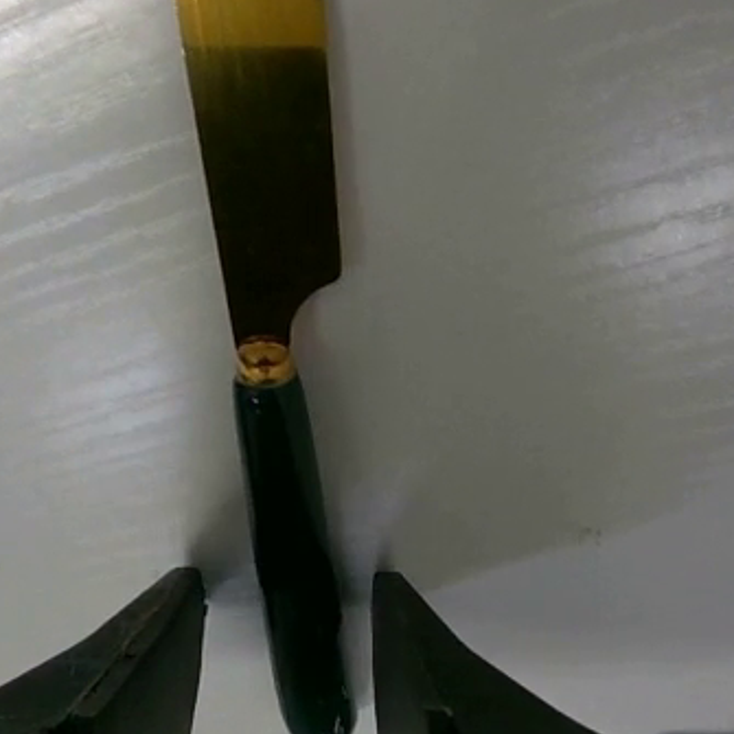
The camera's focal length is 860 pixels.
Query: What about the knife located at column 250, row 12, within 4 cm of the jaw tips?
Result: No.
